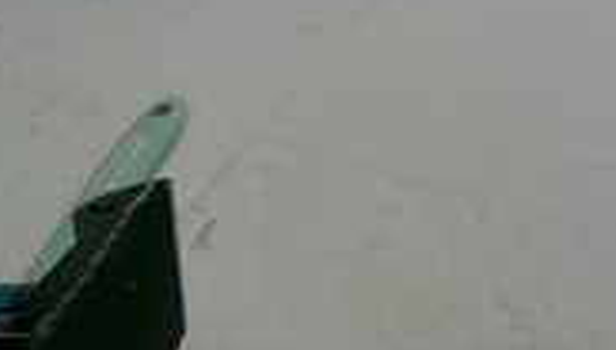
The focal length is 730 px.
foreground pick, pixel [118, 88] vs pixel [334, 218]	pixel [334, 218]
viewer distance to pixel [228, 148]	22.8 cm
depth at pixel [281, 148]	22.4 cm
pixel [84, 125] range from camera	24.2 cm
